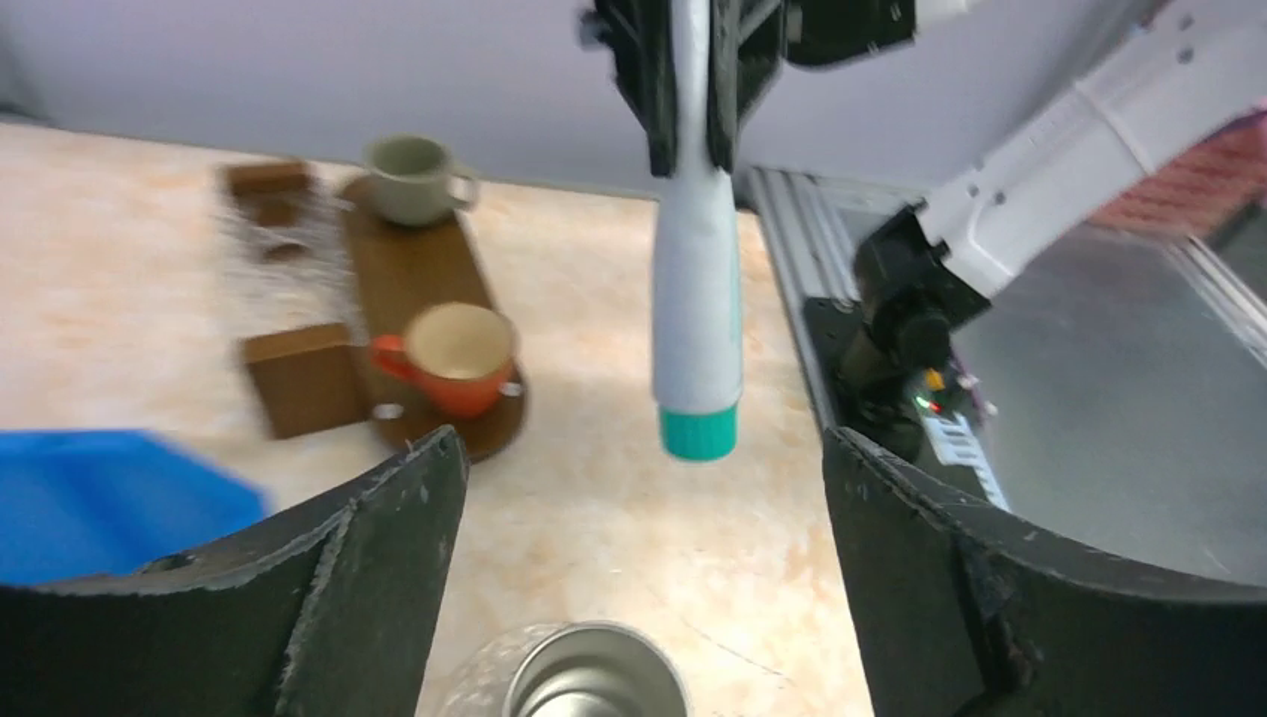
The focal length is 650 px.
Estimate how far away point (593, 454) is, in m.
0.444
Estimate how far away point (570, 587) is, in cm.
38.2
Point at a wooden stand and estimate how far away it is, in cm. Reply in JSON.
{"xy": [416, 265], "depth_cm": 49.5}
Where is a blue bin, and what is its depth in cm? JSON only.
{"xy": [112, 501], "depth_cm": 29.4}
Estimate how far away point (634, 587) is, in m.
0.388
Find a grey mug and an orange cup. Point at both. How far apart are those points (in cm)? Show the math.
Grey mug: at (416, 172), depth: about 52.0 cm
Orange cup: at (450, 354), depth: about 37.4 cm
Offset across the image: about 16.5 cm
Depth offset = 52.0 - 37.4 = 14.6 cm
Distance = sqrt(offset across the image^2 + depth offset^2) = sqrt(16.5^2 + 14.6^2) = 22.0 cm
